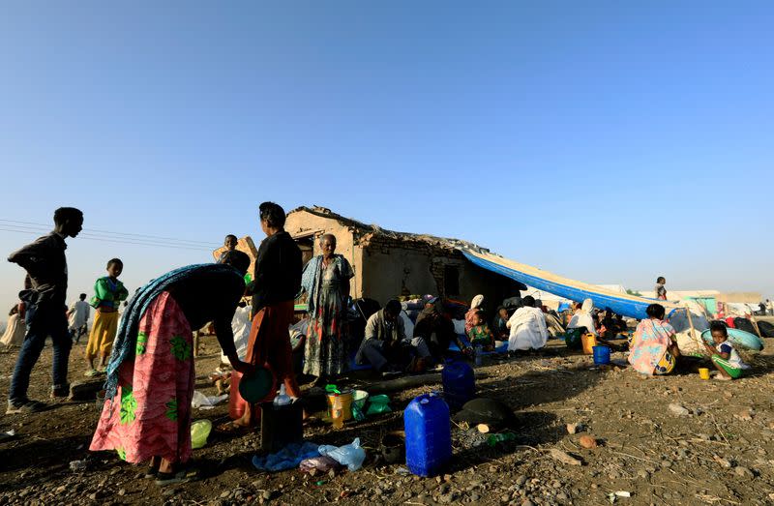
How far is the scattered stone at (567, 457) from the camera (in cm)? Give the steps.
Edges: (549, 451), (582, 465)
Real span ~ 25.9 cm
Apparent span = sqrt((582 - 549)**2 + (465 - 451)**2) = 36 px
Focal length ~ 400 px
Distance = focal length * real span / apparent span = 400 * 25.9 / 36 = 287.8 cm
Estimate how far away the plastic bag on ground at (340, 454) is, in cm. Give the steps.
Edges: (318, 451), (365, 451)
Real span ~ 32.6 cm
Apparent span = 365 - 318 = 47 px
Distance = focal length * real span / apparent span = 400 * 32.6 / 47 = 277.4 cm
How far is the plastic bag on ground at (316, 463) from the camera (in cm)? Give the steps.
Edges: (298, 467), (339, 464)
Real span ~ 27.4 cm
Apparent span = sqrt((339 - 298)**2 + (467 - 464)**2) = 41 px
Distance = focal length * real span / apparent span = 400 * 27.4 / 41 = 267.3 cm
